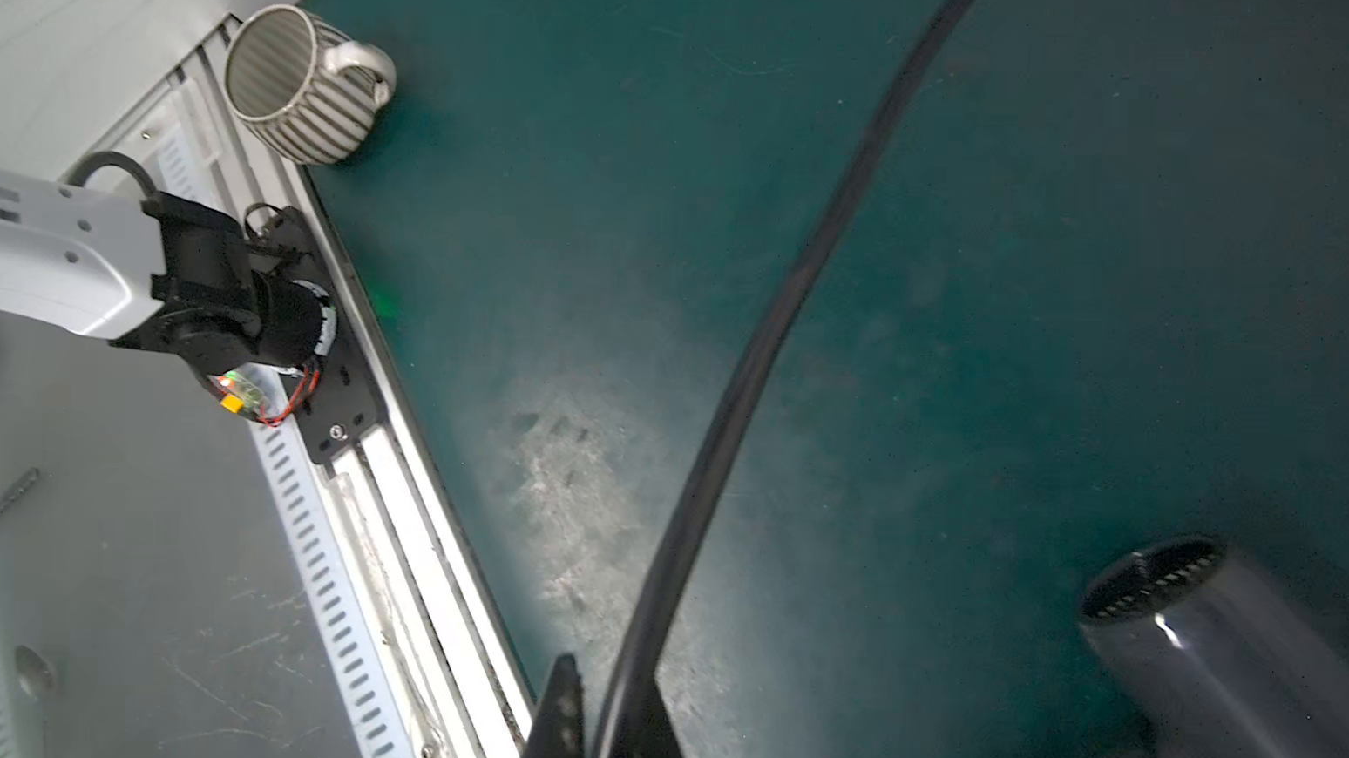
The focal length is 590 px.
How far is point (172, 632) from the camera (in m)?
0.490
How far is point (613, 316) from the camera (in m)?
0.406
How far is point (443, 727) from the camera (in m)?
0.398
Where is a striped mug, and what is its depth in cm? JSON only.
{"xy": [303, 88], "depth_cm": 42.2}
